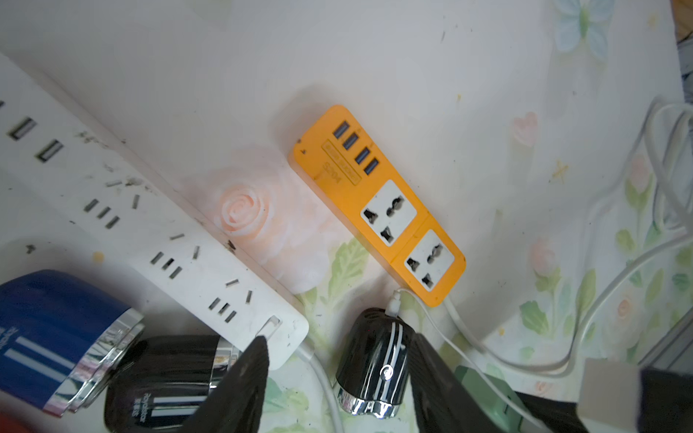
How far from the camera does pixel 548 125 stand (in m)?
0.265

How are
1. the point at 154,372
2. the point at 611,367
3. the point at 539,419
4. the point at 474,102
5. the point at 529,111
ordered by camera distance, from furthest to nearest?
1. the point at 529,111
2. the point at 474,102
3. the point at 539,419
4. the point at 154,372
5. the point at 611,367

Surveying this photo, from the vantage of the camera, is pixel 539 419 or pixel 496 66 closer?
pixel 539 419

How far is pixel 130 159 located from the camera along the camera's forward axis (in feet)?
0.463

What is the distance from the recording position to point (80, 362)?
127mm

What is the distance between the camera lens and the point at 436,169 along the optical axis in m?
0.225

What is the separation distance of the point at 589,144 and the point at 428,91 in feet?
0.715

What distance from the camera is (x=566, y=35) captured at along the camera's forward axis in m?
0.265

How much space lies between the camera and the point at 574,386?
304 millimetres

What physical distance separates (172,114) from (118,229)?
75 millimetres

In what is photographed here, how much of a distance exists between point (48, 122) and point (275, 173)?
0.388 feet

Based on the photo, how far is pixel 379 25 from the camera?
0.655 ft

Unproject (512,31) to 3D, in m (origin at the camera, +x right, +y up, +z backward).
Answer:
(0.163, 0.170, -0.242)

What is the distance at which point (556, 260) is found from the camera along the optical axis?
281mm

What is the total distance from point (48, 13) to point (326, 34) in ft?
0.548

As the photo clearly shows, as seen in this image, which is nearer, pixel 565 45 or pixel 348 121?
pixel 348 121

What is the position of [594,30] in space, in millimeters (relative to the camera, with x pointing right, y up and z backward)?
(277, 195, -277)

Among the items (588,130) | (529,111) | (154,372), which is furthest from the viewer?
(588,130)

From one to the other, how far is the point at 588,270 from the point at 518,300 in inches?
4.42

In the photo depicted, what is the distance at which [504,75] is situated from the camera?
24.2 centimetres

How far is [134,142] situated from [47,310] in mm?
96

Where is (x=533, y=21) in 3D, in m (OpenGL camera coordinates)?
(0.189, 0.185, -0.250)

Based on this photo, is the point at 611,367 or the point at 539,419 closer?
the point at 611,367
